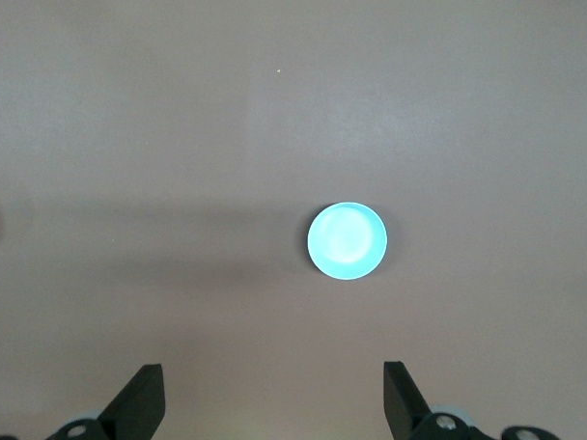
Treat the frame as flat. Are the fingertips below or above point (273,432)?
Above
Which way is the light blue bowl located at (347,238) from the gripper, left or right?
Right
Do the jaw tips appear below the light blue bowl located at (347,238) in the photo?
Yes
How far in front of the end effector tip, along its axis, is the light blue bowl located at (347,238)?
43.3 cm
